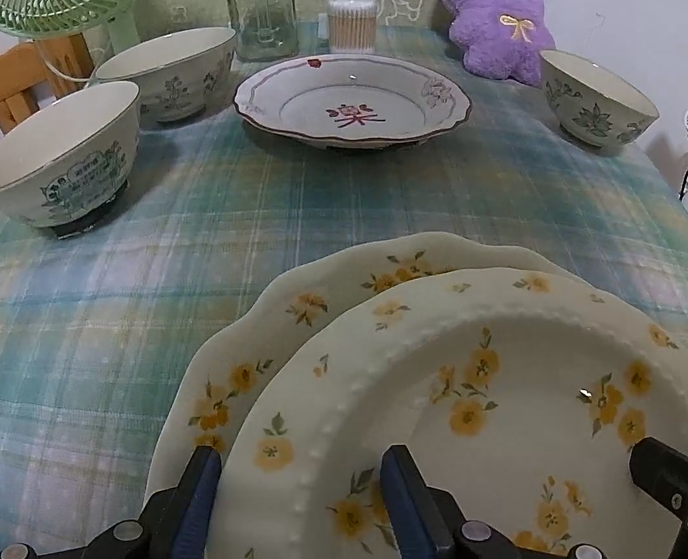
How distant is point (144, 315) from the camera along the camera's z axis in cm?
18.2

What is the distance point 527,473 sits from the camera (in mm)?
123

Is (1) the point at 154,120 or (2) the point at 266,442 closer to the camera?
(2) the point at 266,442

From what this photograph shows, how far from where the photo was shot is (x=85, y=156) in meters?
0.174

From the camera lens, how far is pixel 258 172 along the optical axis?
25.9 centimetres

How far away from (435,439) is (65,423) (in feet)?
0.534

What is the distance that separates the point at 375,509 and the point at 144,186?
254 mm

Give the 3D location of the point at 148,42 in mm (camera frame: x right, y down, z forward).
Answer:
(-180, -247, 311)

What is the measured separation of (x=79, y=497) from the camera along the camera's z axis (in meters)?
0.121

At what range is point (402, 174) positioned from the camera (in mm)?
260

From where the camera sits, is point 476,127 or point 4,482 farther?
point 476,127

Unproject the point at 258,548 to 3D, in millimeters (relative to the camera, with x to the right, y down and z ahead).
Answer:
(-21, 68, 83)

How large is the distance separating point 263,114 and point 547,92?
0.834 ft

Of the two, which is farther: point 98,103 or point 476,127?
point 476,127

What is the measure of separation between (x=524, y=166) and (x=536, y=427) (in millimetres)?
216

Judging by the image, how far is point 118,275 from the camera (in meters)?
0.200

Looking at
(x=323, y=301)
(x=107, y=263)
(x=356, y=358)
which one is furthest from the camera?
(x=107, y=263)

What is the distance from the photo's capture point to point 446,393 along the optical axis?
0.135 m

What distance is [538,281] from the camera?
15.2 cm

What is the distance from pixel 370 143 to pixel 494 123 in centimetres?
16.4

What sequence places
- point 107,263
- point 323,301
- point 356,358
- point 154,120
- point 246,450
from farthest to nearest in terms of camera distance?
point 154,120
point 107,263
point 323,301
point 356,358
point 246,450

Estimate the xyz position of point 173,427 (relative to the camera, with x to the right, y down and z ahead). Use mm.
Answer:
(-54, 46, 111)

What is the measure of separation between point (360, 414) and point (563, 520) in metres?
0.090
